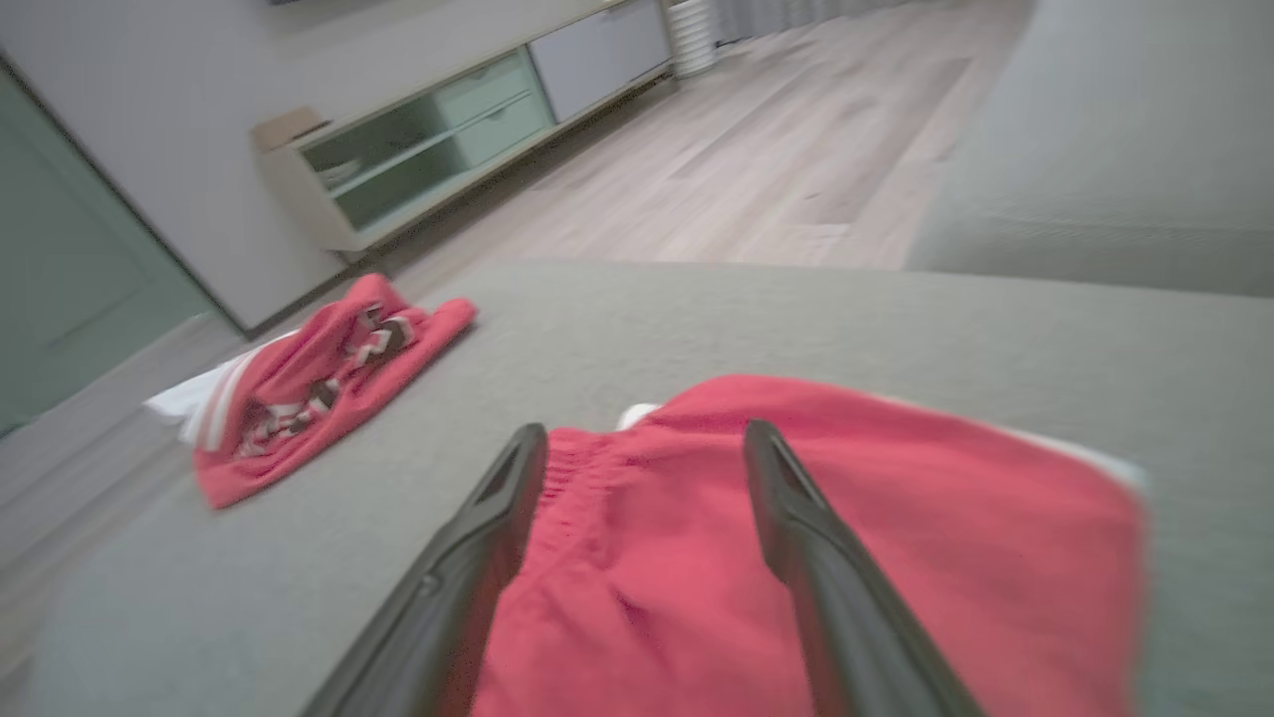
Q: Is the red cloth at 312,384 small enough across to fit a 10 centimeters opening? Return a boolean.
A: True
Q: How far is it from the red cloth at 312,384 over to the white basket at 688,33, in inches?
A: 123.0 inches
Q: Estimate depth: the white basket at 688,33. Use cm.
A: 265.9 centimeters
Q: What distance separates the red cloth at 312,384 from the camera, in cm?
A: 31.2 centimeters
